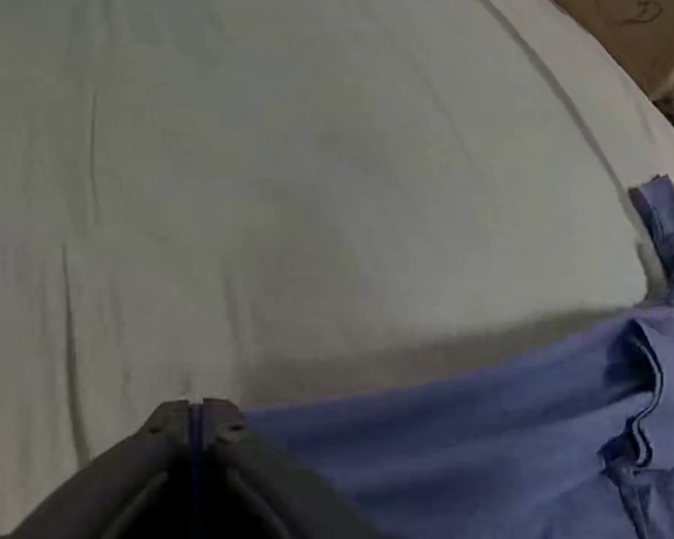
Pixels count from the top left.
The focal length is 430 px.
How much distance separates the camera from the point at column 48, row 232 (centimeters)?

Roughly 18.3 cm

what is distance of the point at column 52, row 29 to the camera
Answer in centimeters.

Roughly 24.7 cm

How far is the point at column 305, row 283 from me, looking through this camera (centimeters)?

Roughly 22.4 cm

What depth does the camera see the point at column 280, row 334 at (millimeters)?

Roughly 207 mm

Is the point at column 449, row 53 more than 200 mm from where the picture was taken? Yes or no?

Yes

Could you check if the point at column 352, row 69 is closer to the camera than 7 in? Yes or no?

No

